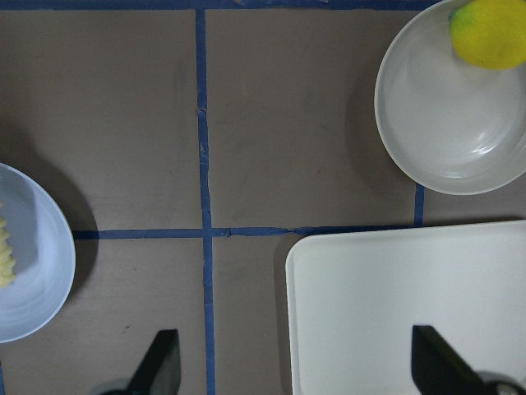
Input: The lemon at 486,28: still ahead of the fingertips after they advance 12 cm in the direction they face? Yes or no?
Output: Yes
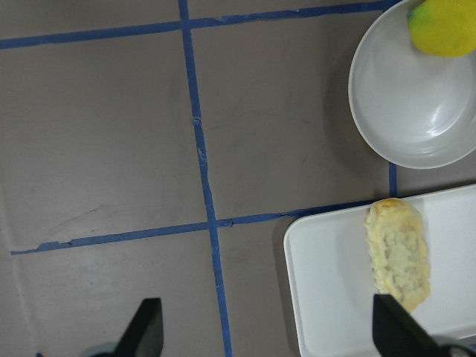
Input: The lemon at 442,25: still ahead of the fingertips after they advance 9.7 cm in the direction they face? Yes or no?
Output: Yes
